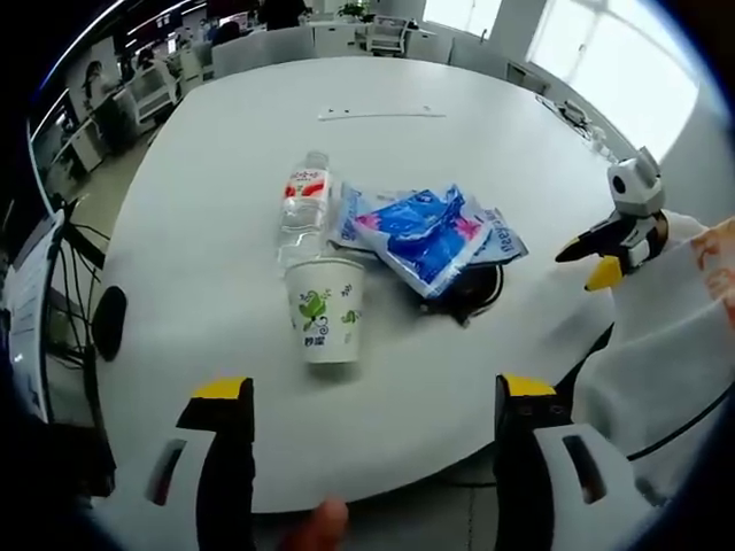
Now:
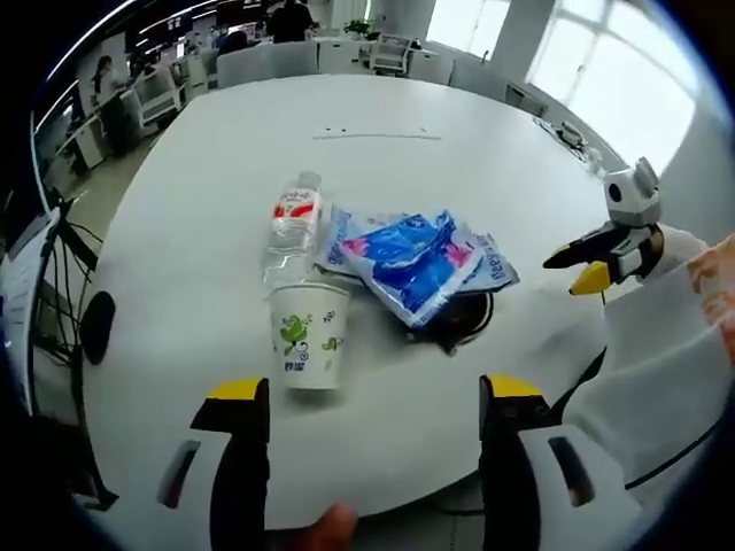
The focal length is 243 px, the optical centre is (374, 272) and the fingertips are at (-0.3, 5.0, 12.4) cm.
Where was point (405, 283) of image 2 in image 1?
[419, 255]
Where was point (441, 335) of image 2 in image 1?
[454, 307]
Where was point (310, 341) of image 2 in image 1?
[329, 315]
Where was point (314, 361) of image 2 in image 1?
[334, 334]
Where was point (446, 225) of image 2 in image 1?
[455, 199]
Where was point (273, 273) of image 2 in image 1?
[288, 251]
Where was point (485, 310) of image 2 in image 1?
[495, 283]
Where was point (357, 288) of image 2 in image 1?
[372, 262]
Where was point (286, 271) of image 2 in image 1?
[300, 249]
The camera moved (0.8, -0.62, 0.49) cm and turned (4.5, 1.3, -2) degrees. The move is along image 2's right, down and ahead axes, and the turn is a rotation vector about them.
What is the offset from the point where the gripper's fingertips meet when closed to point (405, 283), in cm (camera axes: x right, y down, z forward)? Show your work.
Same point in image 1: (419, 255)
Lens distortion: small
Without the rotation = (419, 255) rotated by (-4.5, -1.3, 2) degrees = (413, 276)
Parallax in x = 413 - 405 = 8 px, too small to triangulate
Depth by eye ≈ 21.1 cm
Right of the camera = (x - centre x) × depth / focal length = (405 - 374) × 21.1 / 243 = 2.7 cm
Down from the camera = (y - centre y) × depth / focal length = (283 - 272) × 21.1 / 243 = 1.0 cm
From the fingertips = (right, down, depth) - fingertips = (2.7, 1.0, 21.1) - (-0.3, 5.0, 12.4) = (3.0, -4.0, 8.7) cm
Between the fingers? no
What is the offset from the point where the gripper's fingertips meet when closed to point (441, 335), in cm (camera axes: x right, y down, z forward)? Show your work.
Same point in image 1: (454, 307)
Lens distortion: small
Without the rotation = (454, 307) rotated by (-4.5, -1.3, 2) degrees = (447, 329)
Parallax in x = 447 - 441 = 6 px, too small to triangulate
Depth by eye ≈ 23.8 cm
Right of the camera ≈ 6.9 cm
Down from the camera ≈ 6.5 cm
From the fingertips = (right, down, depth) - fingertips = (6.9, 6.5, 23.8) - (-0.3, 5.0, 12.4) = (7.2, 1.5, 11.4) cm
Between the fingers? no
